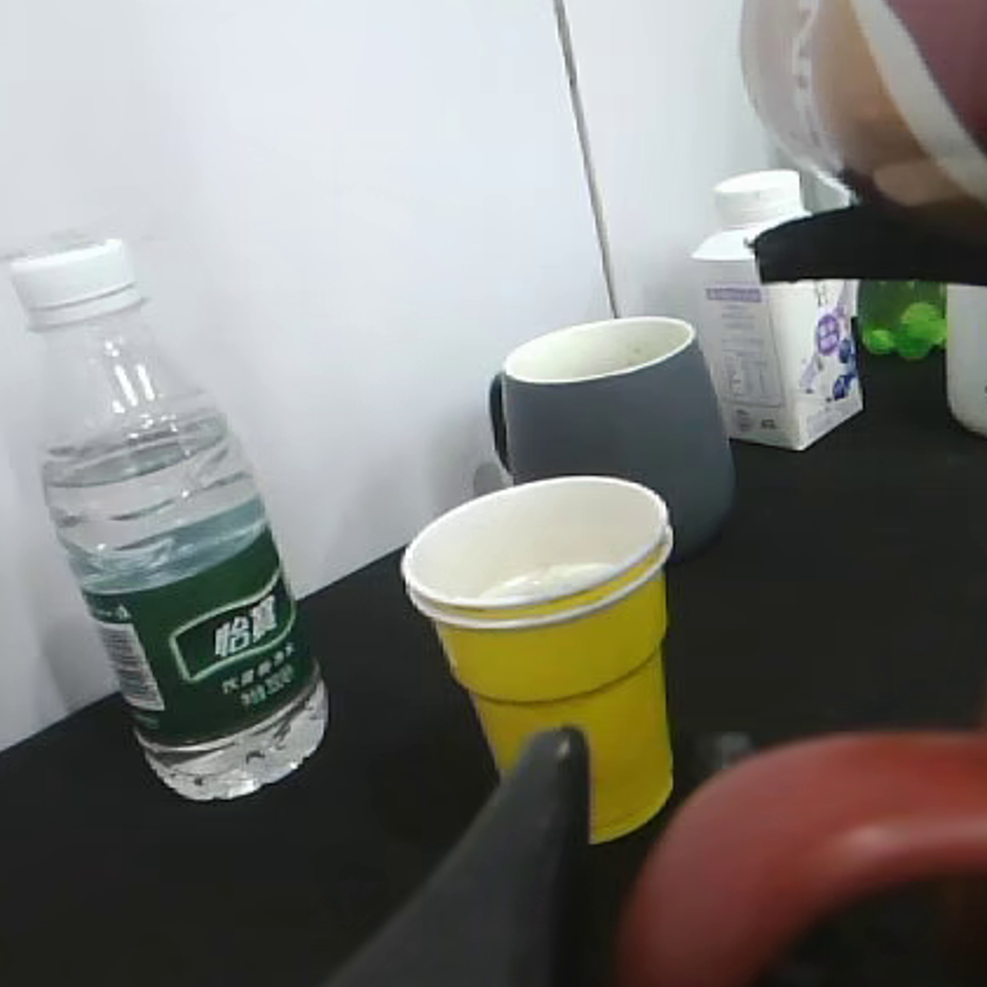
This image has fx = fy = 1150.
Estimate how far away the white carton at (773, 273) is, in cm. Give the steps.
Real span ≈ 13.2 cm
Endpoints: (758, 171), (799, 449)
Span in the image = √((799 − 758)² + (449 − 171)²) = 281 px
Distance from the camera = focal length × real span ÷ span in the image = 1150 × 13.2 ÷ 281 = 54.0 cm
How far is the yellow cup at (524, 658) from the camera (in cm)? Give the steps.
Real span ≈ 5.8 cm
Endpoints: (445, 658), (663, 660)
Span in the image = √((663 − 445)² + (660 − 658)²) = 218 px
Distance from the camera = focal length × real span ÷ span in the image = 1150 × 5.8 ÷ 218 = 30.6 cm
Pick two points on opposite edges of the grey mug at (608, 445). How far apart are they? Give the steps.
Real span ≈ 9.2 cm
Endpoints: (508, 473), (720, 415)
Span in the image = √((720 − 508)² + (473 − 415)²) = 220 px
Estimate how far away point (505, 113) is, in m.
0.532
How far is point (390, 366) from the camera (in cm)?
51.0
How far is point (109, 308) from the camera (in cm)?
33.1
